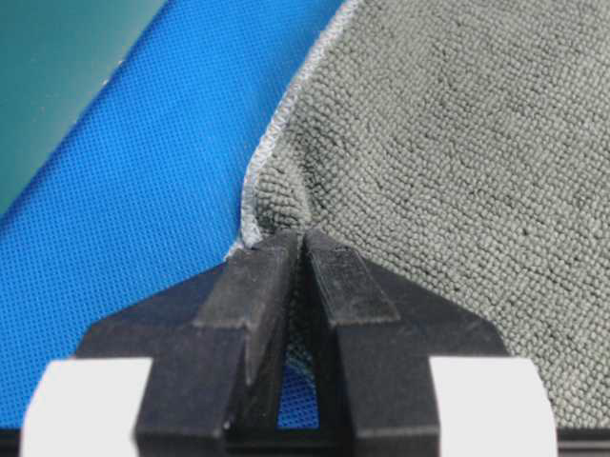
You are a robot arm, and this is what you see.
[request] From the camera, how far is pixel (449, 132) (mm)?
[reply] The camera is 172 mm from pixel (449, 132).
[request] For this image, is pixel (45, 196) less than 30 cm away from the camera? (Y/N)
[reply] Y
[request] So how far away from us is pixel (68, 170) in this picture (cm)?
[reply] Close to 16.0 cm.
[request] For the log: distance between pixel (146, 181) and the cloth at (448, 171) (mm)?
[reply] Around 82 mm, point to point.
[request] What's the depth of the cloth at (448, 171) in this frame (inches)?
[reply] Somewhere near 6.7 in.
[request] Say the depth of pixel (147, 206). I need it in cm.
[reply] Roughly 15.6 cm.
